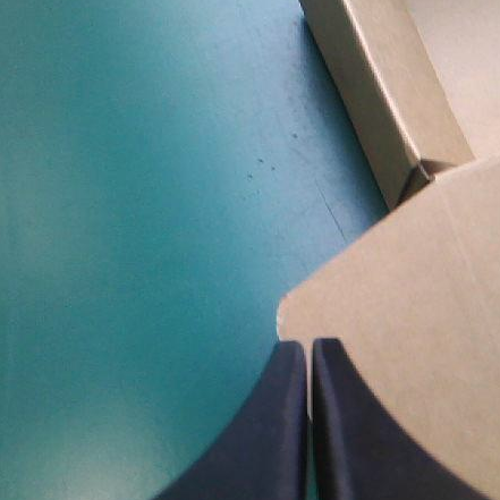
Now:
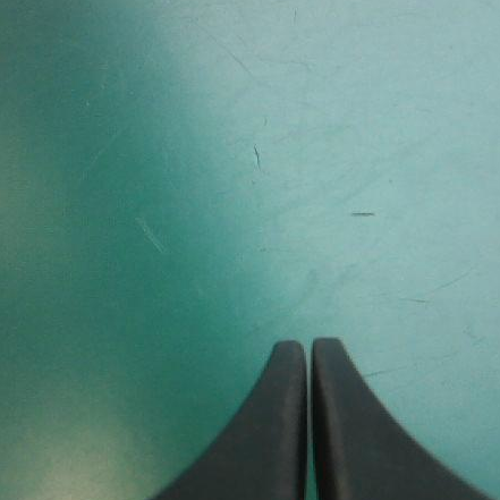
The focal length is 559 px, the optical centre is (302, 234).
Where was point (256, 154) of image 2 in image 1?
hidden
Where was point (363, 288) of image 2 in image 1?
hidden
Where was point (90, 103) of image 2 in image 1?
[188, 340]
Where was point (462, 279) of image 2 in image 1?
hidden
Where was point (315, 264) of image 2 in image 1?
hidden
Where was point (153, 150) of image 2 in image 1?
[230, 376]
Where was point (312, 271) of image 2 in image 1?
hidden
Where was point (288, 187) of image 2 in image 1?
hidden
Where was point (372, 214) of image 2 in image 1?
hidden
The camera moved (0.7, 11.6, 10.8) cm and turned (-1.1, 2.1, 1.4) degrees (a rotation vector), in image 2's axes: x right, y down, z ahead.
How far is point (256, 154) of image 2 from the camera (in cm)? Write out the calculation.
Same point in image 1: hidden, so can't triangulate
Depth by eye ≈ 23.1 cm
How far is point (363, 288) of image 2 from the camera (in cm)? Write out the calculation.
Same point in image 1: hidden, so can't triangulate
Depth by eye ≈ 21.7 cm
